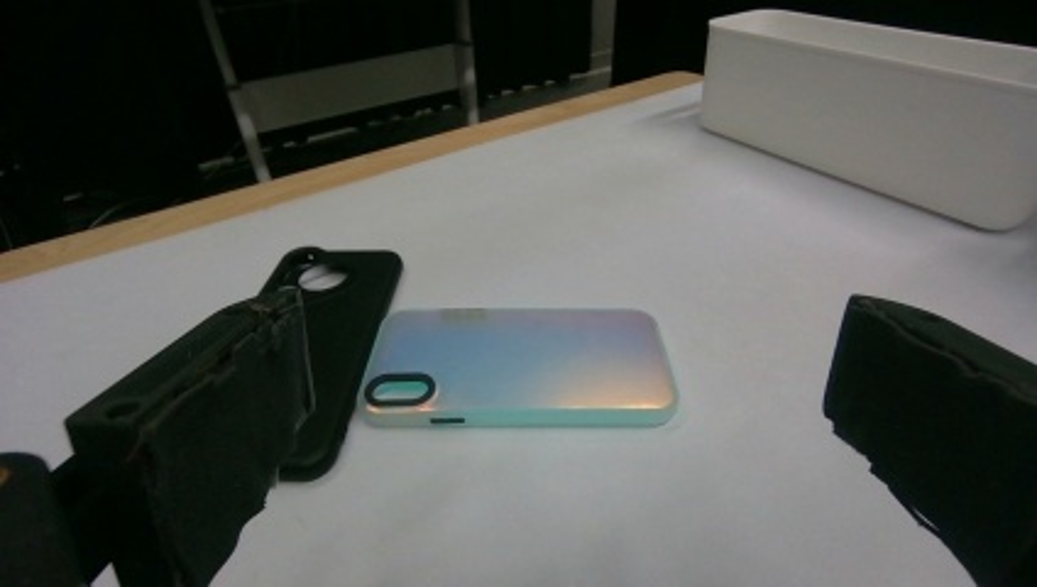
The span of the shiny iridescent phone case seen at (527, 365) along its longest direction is 146 millimeters.
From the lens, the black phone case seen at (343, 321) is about 286 millimeters away.
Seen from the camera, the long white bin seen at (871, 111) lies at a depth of 379 millimeters.
